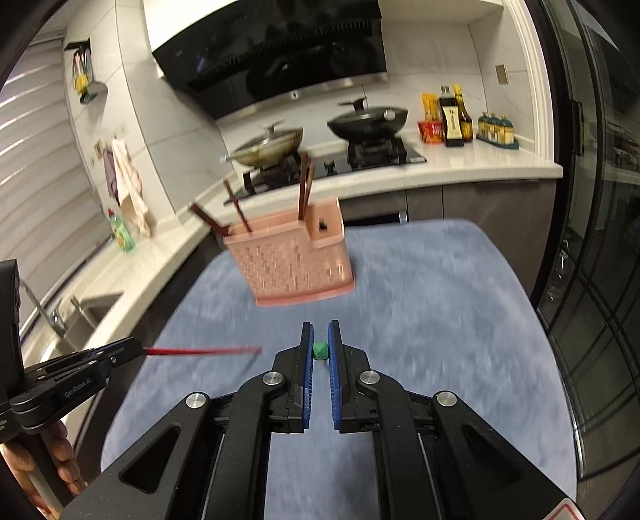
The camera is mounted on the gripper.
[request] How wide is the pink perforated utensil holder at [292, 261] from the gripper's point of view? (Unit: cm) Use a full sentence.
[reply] The true width of the pink perforated utensil holder at [292, 261] is 17.7 centimetres.
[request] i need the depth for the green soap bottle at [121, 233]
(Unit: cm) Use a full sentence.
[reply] The estimated depth of the green soap bottle at [121, 233] from the camera is 84.1 centimetres.
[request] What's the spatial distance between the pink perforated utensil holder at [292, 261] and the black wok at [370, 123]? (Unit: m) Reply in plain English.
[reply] Straight-line distance, the pink perforated utensil holder at [292, 261] to the black wok at [370, 123]: 0.626 metres.
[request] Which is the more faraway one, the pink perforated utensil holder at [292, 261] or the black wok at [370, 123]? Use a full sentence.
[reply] Looking at the pink perforated utensil holder at [292, 261] and the black wok at [370, 123], the one further back is the black wok.
